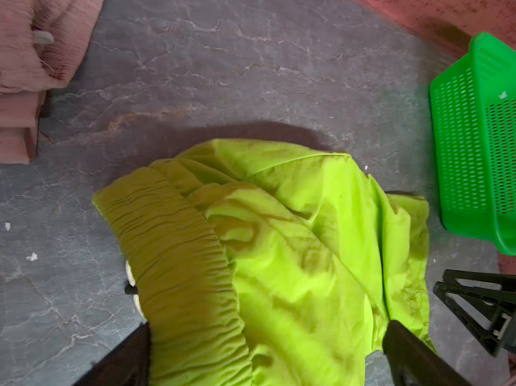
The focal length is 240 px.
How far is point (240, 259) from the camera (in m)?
0.176
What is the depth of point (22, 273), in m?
0.192
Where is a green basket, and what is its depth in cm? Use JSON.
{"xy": [508, 161], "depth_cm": 54.0}
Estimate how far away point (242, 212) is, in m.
0.188
